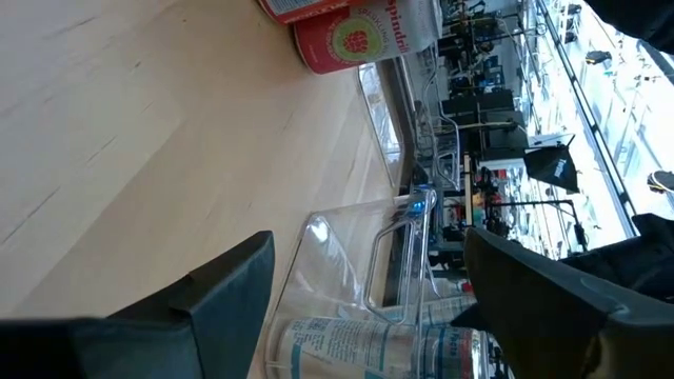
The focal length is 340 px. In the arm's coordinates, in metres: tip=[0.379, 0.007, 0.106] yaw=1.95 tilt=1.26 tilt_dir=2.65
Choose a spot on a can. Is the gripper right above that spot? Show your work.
Can: at (375, 31)
Spot straight below the gripper: (129, 256)
Gap right in the image ≈ 0.110 m
Gap up in the image ≈ 0.183 m
Image right, in the arm's axes = (cos(yaw), sin(yaw)) = (cos(1.95), sin(1.95)) = (-0.370, 0.929)
Image up, in the arm's axes = (-sin(yaw), cos(yaw)) = (-0.929, -0.370)
Move = gap right · image right + gap up · image up = 0.110 · (-0.370, 0.929) + 0.183 · (-0.929, -0.370) = (-0.211, 0.034) m
Target = tip + move = (0.379, 0.007) + (-0.211, 0.034) = (0.168, 0.041) m
Distance to move = √((-0.211)² + 0.034²) = 0.214 m
Lined up (within 0.02 m)? 0.214 ≥ 0.02, so no
